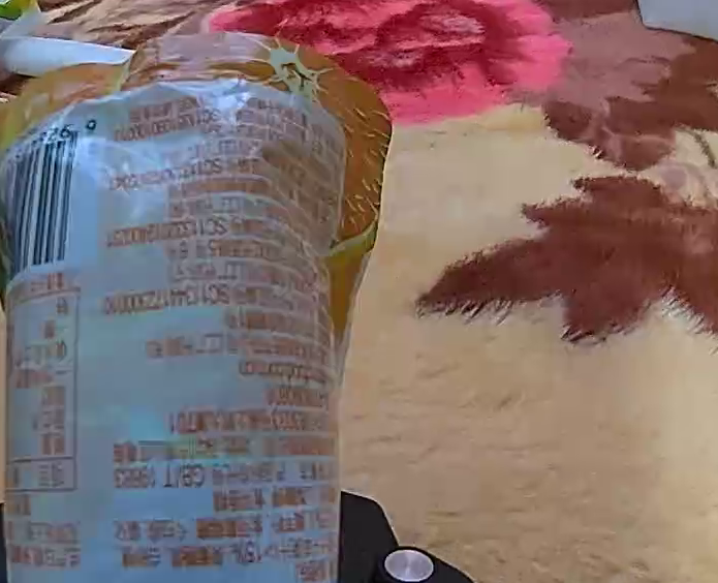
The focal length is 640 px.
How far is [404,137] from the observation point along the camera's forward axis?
0.264m

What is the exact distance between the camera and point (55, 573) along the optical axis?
6.2cm

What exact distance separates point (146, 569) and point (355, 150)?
0.069 metres

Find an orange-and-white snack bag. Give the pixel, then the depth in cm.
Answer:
[181,364], 7.0 cm

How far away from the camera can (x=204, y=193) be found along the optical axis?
3.04 inches

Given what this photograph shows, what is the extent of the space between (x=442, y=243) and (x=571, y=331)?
0.175 feet

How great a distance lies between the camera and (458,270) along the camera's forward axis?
0.187 m

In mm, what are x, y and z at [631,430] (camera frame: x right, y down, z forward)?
(66, 31, 138)

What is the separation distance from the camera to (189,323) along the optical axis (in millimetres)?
72

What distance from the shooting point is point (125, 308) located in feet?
0.233

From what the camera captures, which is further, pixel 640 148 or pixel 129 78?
pixel 640 148

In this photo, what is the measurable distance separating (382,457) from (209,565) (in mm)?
78

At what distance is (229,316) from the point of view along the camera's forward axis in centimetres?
7.4

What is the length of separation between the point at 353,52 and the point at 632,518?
0.865ft

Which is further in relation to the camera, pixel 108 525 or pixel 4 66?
pixel 4 66

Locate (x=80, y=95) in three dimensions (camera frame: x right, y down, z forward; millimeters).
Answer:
(-39, -29, 82)

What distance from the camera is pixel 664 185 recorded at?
222 millimetres

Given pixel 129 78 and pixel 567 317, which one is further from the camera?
pixel 567 317
